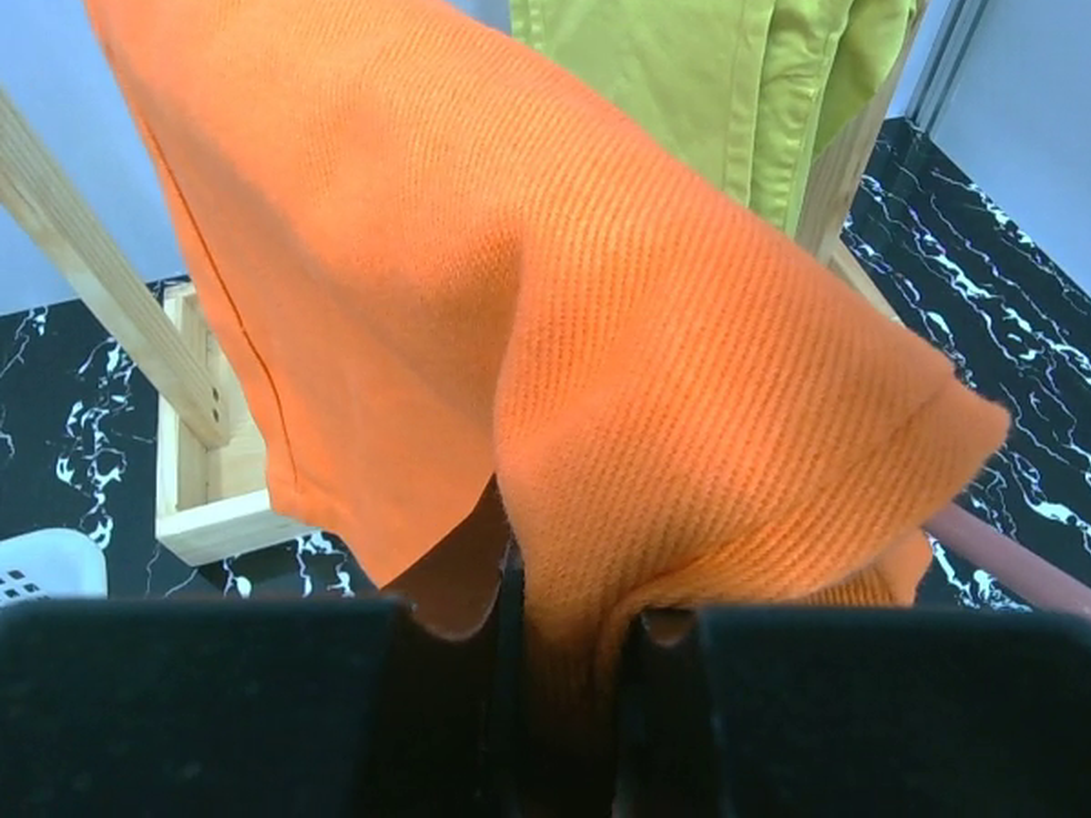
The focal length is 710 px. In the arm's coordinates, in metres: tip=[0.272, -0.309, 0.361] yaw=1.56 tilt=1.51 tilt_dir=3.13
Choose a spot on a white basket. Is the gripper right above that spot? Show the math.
White basket: pixel (46, 563)
Spot straight below the gripper: (576, 479)
Offset right in the picture ≈ -0.311 m
Offset up in the picture ≈ 0.087 m (measured parallel to the ground, though from here the point appears below the landing spot)
Picture right, in the arm's axes = (cos(yaw), sin(yaw)) = (cos(1.56), sin(1.56)) = (0.011, 1.000)
Picture up, in the arm's axes = (-sin(yaw), cos(yaw)) = (-1.000, 0.011)
Move = offset right × picture right + offset up × picture up = -0.311 × (0.011, 1.000) + 0.087 × (-1.000, 0.011) = (-0.090, -0.310) m
Target = tip + move = (0.272, -0.309) + (-0.090, -0.310) = (0.182, -0.619) m
Length of the move = √((-0.090)² + (-0.310)²) = 0.323 m
Lined up (within 0.02 m)? 0.323 ≥ 0.02, so no
